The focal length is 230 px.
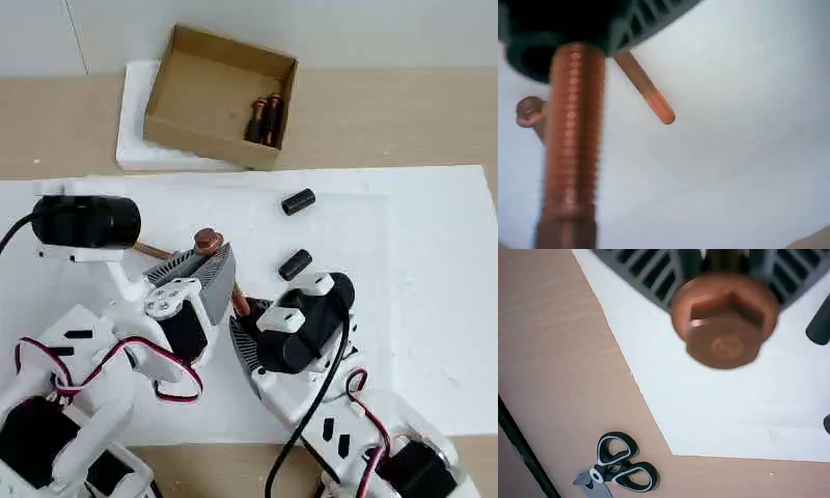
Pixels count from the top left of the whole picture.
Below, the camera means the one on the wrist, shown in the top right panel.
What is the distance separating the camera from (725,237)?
0.864 ft

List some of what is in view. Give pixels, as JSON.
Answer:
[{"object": "black sleeve", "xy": [529, 57]}, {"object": "threaded shank", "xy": [571, 140]}, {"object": "loose bolt", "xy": [645, 96]}]
